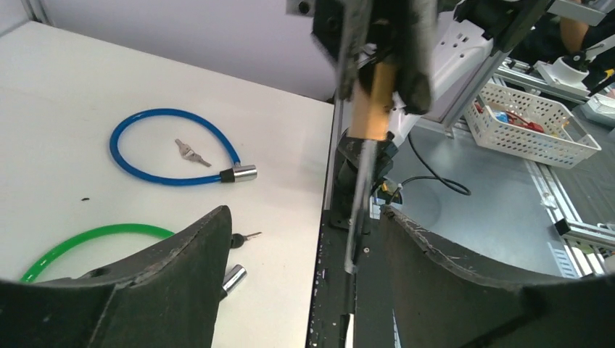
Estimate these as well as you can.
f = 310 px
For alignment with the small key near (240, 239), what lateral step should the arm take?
left by 10.0 cm
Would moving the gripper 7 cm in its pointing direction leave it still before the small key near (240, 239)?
yes
